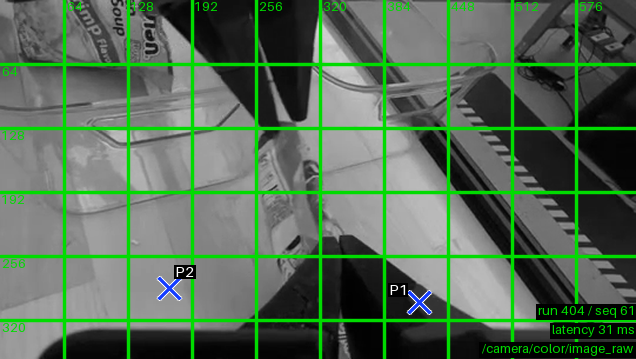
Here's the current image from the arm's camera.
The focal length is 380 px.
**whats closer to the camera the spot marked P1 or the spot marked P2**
spot marked P1

